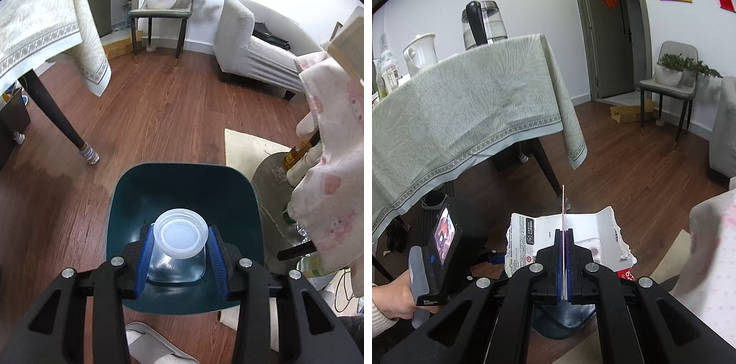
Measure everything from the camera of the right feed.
### Next: depth of the pale green cloth at (452,112) minus depth of the torn white cardboard package at (536,238). Measure in centimeters. Reply in plain English.
Roughly 18.0 cm.

### The spot at (464,173) and the teal bin at (559,322): which is further from the camera? Reply in plain English.
Probably the spot at (464,173).

### Is the spot at (696,158) located more distant from the camera compared to the spot at (462,89)? Yes or no?
Yes

### What's the camera's distance to the spot at (664,141)? Measure in centimeters. Reply in plain English.
The spot at (664,141) sits about 111.4 cm away.

### The spot at (536,154) closer than 100 cm to the lens? Yes or no?
Yes

### How much farther than the spot at (677,242) is the spot at (605,142) from the camera? Measure in centimeters. Reply in plain English.
Just about 65.5 cm.

